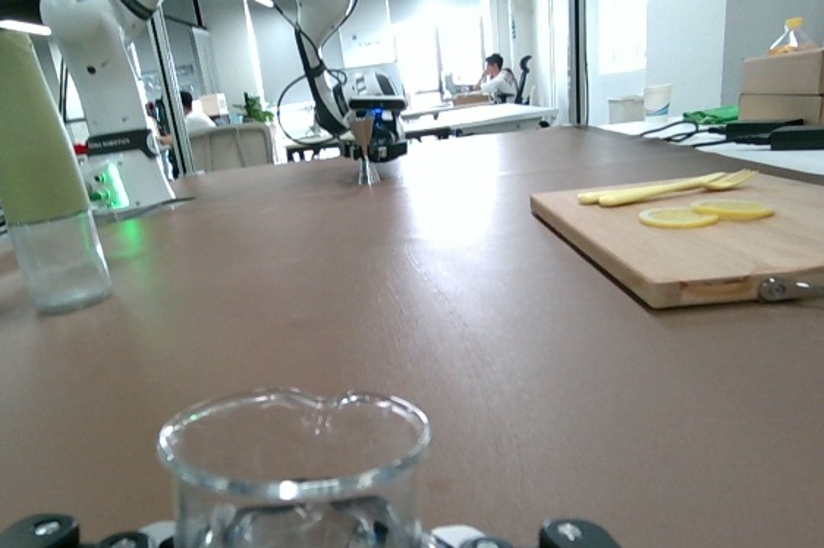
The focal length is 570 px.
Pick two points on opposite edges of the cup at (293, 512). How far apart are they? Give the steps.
Real size: about 5.5 cm
Edge pixels: (176, 512), (417, 512)
Size in the image = 417 - 176 = 241 px
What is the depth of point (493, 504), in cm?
20.4
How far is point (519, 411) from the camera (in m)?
0.26
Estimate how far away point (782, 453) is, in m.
0.21
